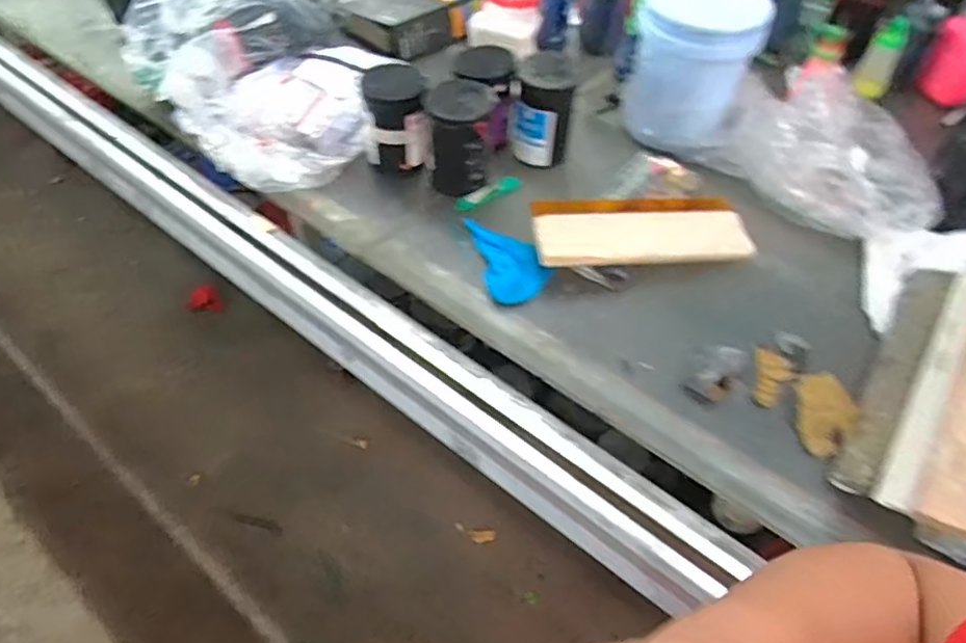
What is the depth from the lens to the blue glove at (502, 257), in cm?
96.4
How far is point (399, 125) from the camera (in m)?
0.996
